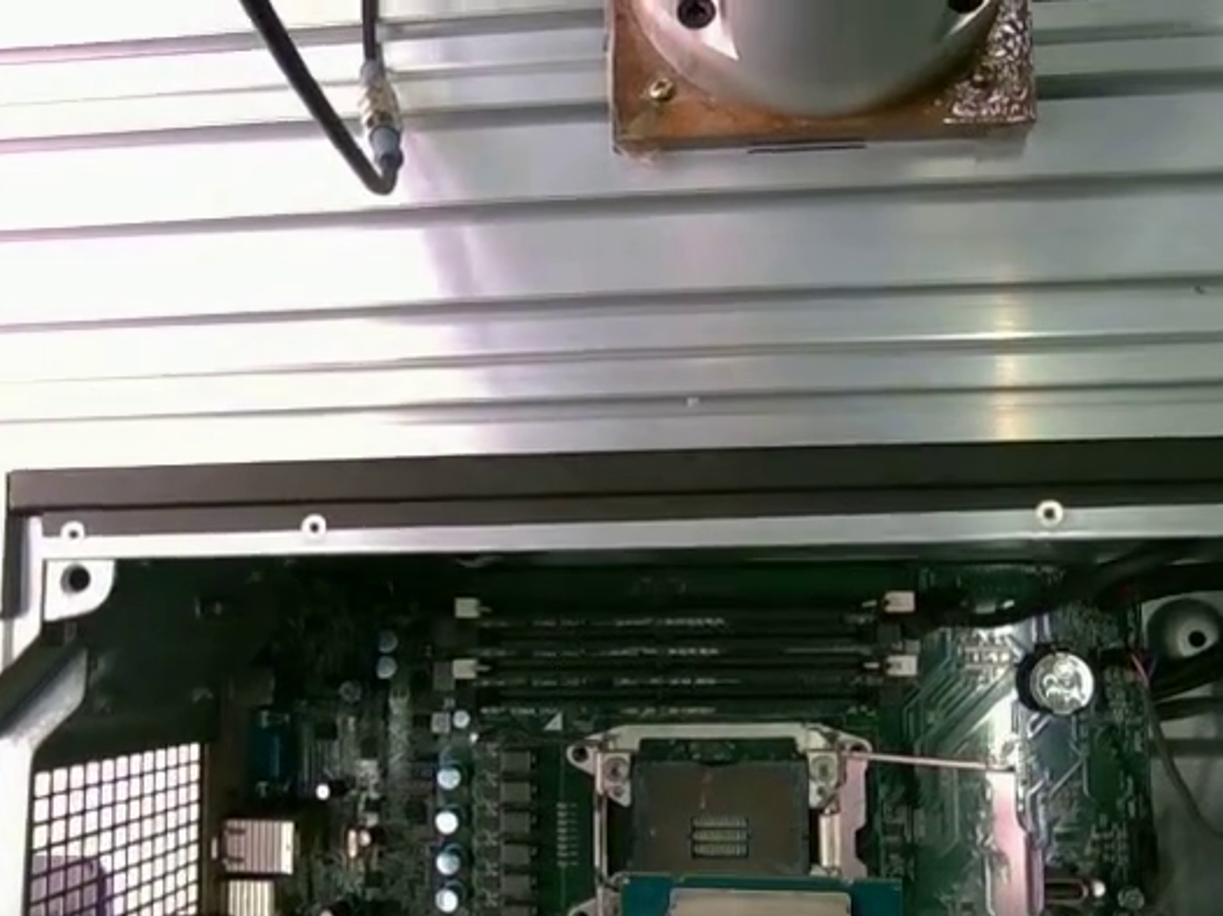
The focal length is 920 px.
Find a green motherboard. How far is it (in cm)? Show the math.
Location: (440, 691)
Opposite edges: (235, 804), (1153, 844)
Size in pixels = sqrt((1153 - 235)**2 + (844 - 804)**2) = 919 px
Actual size ~ 30.2 cm
Depth = focal length * actual size / size in pixels = 920 * 30.2 / 919 = 30.2 cm
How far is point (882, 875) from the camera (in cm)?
29.9
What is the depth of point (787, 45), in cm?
30.2
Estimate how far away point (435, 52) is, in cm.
34.7
